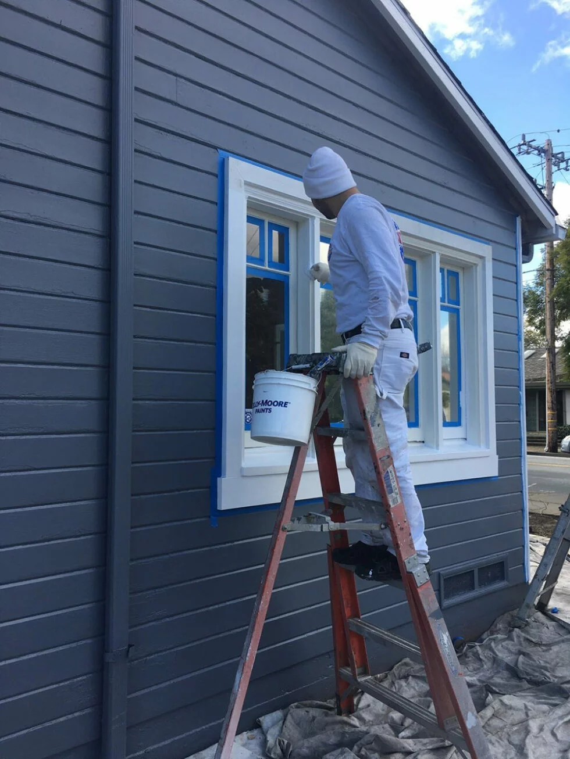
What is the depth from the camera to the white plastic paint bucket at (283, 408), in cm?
207.2
